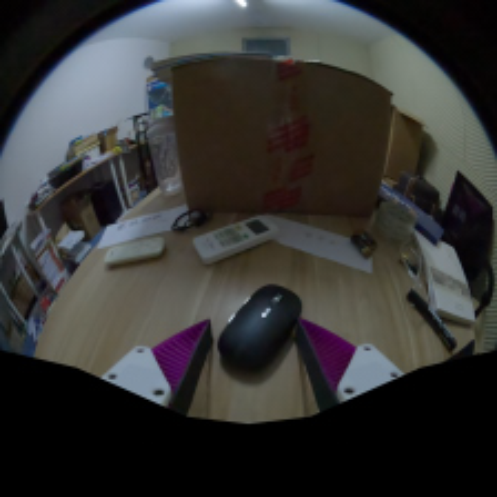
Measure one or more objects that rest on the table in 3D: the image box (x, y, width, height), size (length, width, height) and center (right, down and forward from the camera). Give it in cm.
black computer mouse: [217, 284, 85, 87]; [9.4, 5.3, 3.1]; [1.3, 8.0, 18.1] cm

